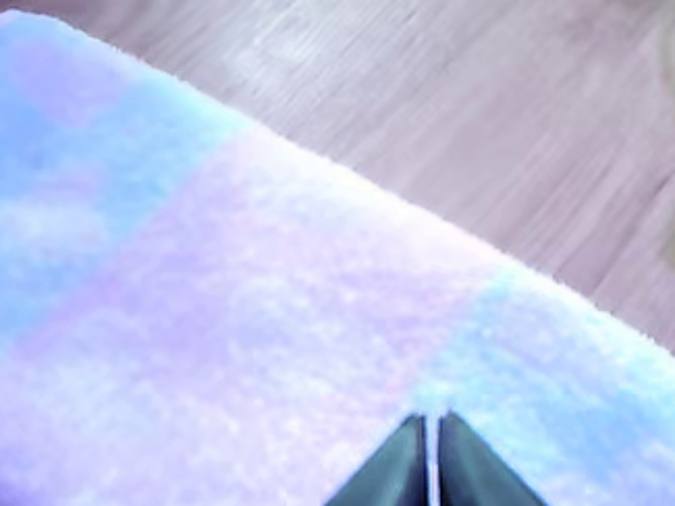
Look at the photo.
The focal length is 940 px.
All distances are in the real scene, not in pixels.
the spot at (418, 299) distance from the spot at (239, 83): 11 cm
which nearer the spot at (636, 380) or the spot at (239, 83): the spot at (636, 380)
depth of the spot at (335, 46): 31 cm
